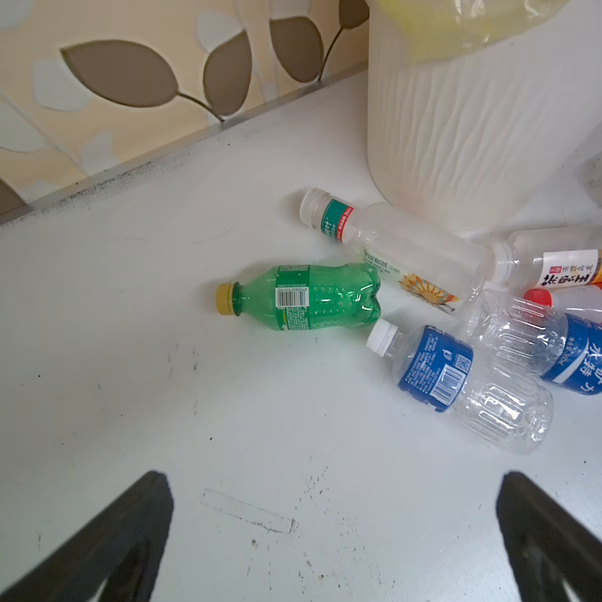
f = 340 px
hey, is the yellow cap at <224, 291> to the right of the gripper right now?
[a] No
[b] Yes
a
Horizontally speaking, would a leftward step take the gripper away from the green bottle?
[a] Yes
[b] No
b
would the gripper's fingertips end up short of the green bottle after going 20 in forward?
[a] Yes
[b] No
b
